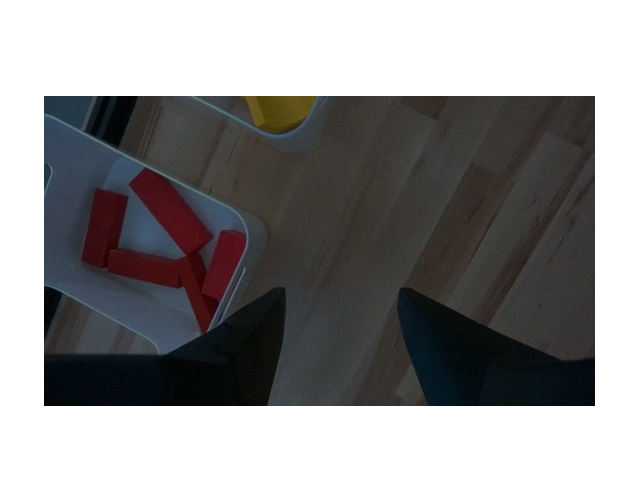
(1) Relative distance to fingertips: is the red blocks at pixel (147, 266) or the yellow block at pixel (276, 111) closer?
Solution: the yellow block
